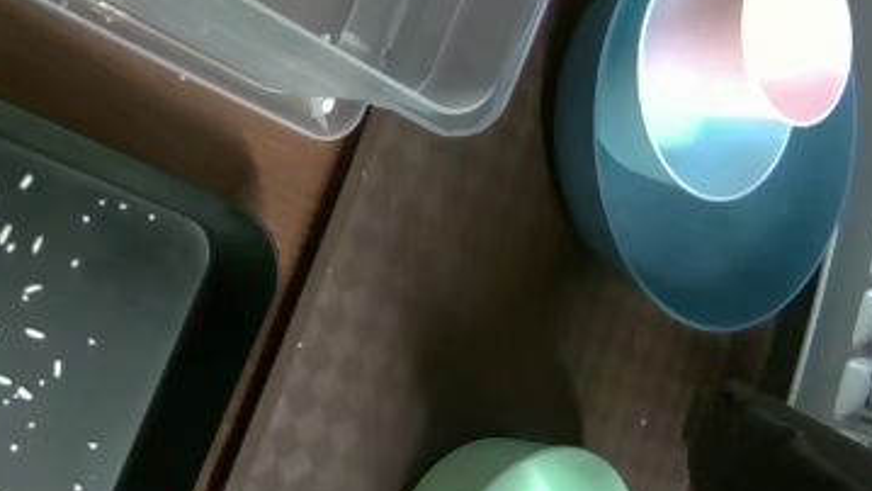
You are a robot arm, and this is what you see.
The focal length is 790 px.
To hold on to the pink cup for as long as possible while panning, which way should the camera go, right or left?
Right.

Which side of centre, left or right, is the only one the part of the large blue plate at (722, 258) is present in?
Right.

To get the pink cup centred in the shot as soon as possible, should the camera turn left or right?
Right.

